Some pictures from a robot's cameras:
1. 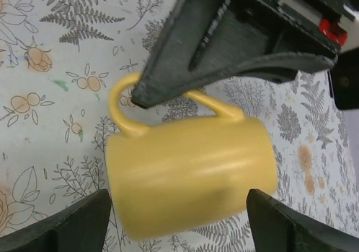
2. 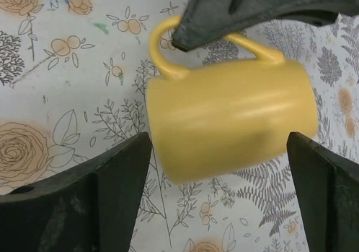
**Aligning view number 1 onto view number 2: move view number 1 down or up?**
Up.

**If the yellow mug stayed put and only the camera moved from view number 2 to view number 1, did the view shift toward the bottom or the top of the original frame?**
The top.

